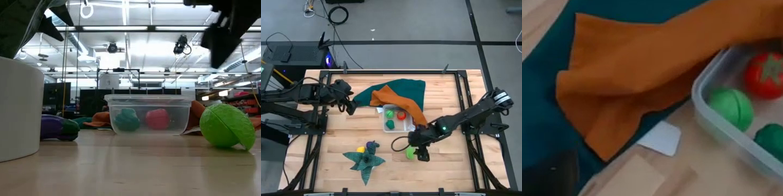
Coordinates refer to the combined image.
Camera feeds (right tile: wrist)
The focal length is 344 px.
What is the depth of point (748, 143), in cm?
31.8
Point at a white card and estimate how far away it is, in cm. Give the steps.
Pixel: (659, 138)
Edge pixels: (648, 132), (679, 143)
Apparent span = √((679 - 648)² + (143 - 132)²) = 33 px
True span ≈ 3.6 cm
Distance = focal length · true span / apparent span = 344 · 3.6 / 33 = 37.5 cm
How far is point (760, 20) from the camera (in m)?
0.361
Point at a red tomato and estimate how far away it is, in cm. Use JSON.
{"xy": [768, 74], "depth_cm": 37.5}
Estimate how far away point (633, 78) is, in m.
0.349
